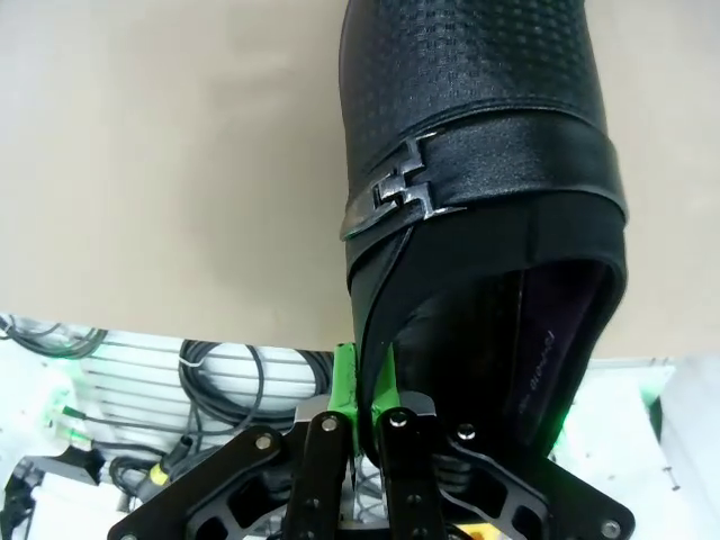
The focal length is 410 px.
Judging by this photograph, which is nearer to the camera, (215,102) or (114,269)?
(215,102)

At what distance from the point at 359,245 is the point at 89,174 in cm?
16.7

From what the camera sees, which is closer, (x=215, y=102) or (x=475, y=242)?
(x=475, y=242)

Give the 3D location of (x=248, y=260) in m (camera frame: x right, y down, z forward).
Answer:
(-0.059, -0.011, 0.207)

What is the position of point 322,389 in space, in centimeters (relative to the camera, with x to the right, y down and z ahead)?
(-4.4, 12.3, 45.1)

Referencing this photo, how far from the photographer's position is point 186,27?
143 millimetres

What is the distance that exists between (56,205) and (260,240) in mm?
126

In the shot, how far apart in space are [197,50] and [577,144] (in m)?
0.156

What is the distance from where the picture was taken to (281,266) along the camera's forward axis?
0.688 feet

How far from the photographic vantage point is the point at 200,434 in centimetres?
48.9

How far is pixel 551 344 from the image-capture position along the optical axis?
0.360 feet

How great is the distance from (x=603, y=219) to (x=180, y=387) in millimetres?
495

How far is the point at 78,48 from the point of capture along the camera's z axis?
0.141 meters

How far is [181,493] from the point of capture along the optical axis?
0.261 feet

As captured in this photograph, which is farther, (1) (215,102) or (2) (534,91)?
(1) (215,102)

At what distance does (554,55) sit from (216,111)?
14.1 cm

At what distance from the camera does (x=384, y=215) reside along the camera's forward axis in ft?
0.314

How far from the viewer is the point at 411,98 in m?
0.095

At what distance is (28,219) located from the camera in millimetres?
188

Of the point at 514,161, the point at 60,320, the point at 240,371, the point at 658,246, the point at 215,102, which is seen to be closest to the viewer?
the point at 514,161

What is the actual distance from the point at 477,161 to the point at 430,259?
0.024 meters

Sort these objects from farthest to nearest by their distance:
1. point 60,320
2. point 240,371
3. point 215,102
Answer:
point 240,371, point 60,320, point 215,102

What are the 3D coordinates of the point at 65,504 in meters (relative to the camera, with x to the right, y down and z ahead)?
(-0.598, 0.452, 0.577)
